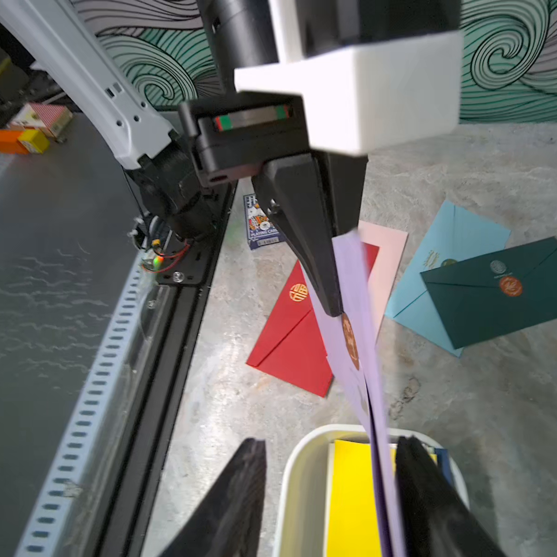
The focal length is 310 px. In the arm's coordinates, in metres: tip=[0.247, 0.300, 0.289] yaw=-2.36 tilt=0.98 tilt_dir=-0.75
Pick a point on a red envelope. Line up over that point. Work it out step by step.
Red envelope: pixel (289, 349)
Going straight down, the gripper lands at: (339, 461)
Offset right in the picture ≈ -0.064 m
Offset up in the picture ≈ 0.119 m
Picture right, in the arm's axes = (cos(yaw), sin(yaw)) = (cos(-2.36), sin(-2.36)) = (-0.710, -0.704)
Picture up, in the arm's axes = (-sin(yaw), cos(yaw)) = (0.704, -0.710)
Move = offset right · picture right + offset up · picture up = -0.064 · (-0.710, -0.704) + 0.119 · (0.704, -0.710) = (0.129, -0.039) m
Target = tip + move = (0.247, 0.300) + (0.129, -0.039) = (0.376, 0.261) m
Distance to move = √(0.129² + (-0.039)²) = 0.135 m
Lined up already (within 0.02 m)? 0.135 ≥ 0.02, so no
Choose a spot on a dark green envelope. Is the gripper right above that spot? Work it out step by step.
Dark green envelope: pixel (534, 271)
Going straight down, the gripper lands at: (339, 461)
Offset right in the picture ≈ 0.270 m
Offset up in the picture ≈ 0.218 m
Picture right, in the arm's axes = (cos(yaw), sin(yaw)) = (cos(-2.36), sin(-2.36)) = (-0.710, -0.704)
Picture up, in the arm's axes = (-sin(yaw), cos(yaw)) = (0.704, -0.710)
Move = offset right · picture right + offset up · picture up = 0.270 · (-0.710, -0.704) + 0.218 · (0.704, -0.710) = (-0.038, -0.345) m
Target = tip + move = (0.247, 0.300) + (-0.038, -0.345) = (0.209, -0.045) m
Distance to move = √((-0.038)² + (-0.345)²) = 0.347 m
Lined up (within 0.02 m)? 0.347 ≥ 0.02, so no
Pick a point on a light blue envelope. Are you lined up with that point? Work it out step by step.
Light blue envelope: pixel (462, 236)
Going straight down, the gripper lands at: (339, 461)
Offset right in the picture ≈ 0.186 m
Offset up in the picture ≈ 0.277 m
Picture right, in the arm's axes = (cos(yaw), sin(yaw)) = (cos(-2.36), sin(-2.36)) = (-0.710, -0.704)
Picture up, in the arm's axes = (-sin(yaw), cos(yaw)) = (0.704, -0.710)
Move = offset right · picture right + offset up · picture up = 0.186 · (-0.710, -0.704) + 0.277 · (0.704, -0.710) = (0.063, -0.328) m
Target = tip + move = (0.247, 0.300) + (0.063, -0.328) = (0.310, -0.028) m
Distance to move = √(0.063² + (-0.328)²) = 0.334 m
Lined up (within 0.02 m)? 0.334 ≥ 0.02, so no
